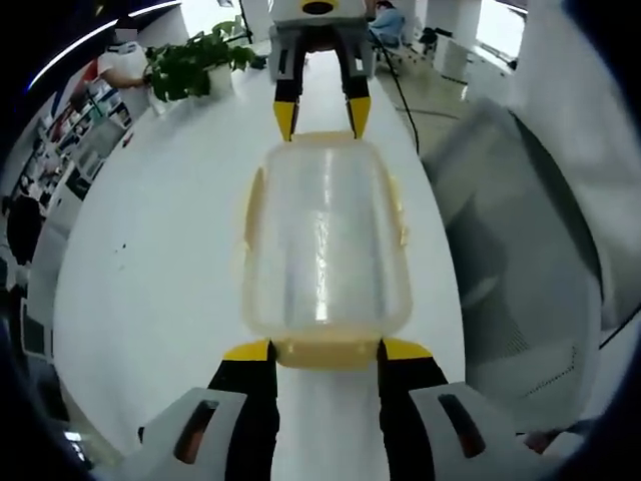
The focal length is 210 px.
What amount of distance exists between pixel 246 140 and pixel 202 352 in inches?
15.55

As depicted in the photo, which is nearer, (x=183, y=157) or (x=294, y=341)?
(x=294, y=341)

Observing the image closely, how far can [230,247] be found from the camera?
28.1 cm

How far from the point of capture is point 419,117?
1.650 m

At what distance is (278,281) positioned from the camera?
7.66 inches

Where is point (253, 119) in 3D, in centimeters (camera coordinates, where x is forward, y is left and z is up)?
(42.7, 17.2, 29.0)

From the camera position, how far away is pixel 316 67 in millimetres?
583

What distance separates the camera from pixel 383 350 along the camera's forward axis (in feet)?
0.309

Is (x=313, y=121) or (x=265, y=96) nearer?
(x=313, y=121)

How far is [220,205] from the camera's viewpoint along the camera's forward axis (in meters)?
0.315

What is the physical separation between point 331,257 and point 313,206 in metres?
0.057

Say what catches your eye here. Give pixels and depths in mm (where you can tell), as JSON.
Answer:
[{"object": "container", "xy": [326, 241], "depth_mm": 209}, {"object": "white tabletop", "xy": [150, 261], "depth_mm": 278}, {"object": "potted plant", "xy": [190, 62]}, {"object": "grey mesh chair", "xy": [521, 251]}]

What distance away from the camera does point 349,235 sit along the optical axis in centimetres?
21.0

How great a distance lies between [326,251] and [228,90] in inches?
26.44

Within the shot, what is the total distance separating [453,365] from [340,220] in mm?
225

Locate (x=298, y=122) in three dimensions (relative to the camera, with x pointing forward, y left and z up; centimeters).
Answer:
(40.3, 5.7, 25.4)

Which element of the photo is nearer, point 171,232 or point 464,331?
point 464,331

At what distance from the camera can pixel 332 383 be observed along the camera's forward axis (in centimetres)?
19.9
